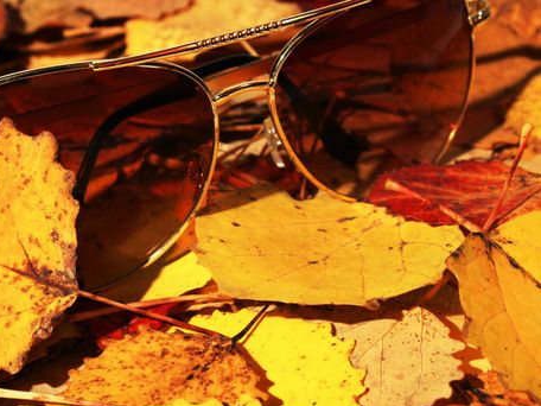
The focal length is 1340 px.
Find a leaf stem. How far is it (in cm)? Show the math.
Location: (152, 304)
Edges: (69, 316), (233, 297)
Apparent size = √((233 - 69)² + (316 - 297)²) = 165 px
Physical size ≈ 3.3 cm
Depth = focal length × physical size / apparent size = 1340 × 3.3 / 165 = 26.8 cm
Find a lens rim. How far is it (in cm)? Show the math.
Location: (90, 65)
Edges: (5, 75), (209, 186)
Apparent size = √((209 - 5)² + (186 - 75)²) = 232 px
Physical size ≈ 5.0 cm
Depth = focal length × physical size / apparent size = 1340 × 5.0 / 232 = 28.9 cm
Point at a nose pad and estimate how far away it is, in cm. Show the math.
Location: (273, 143)
Edges: (267, 118), (281, 167)
Apparent size = √((281 - 267)² + (167 - 118)²) = 51 px
Physical size ≈ 1.2 cm
Depth = focal length × physical size / apparent size = 1340 × 1.2 / 51 = 31.5 cm
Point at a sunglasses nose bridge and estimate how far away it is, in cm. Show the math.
Location: (240, 90)
Edges: (214, 99), (267, 82)
Apparent size = √((267 - 214)² + (99 - 82)²) = 56 px
Physical size ≈ 1.2 cm
Depth = focal length × physical size / apparent size = 1340 × 1.2 / 56 = 28.7 cm
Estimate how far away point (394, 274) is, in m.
0.26
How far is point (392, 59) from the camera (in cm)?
32.6
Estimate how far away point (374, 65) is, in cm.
32.5
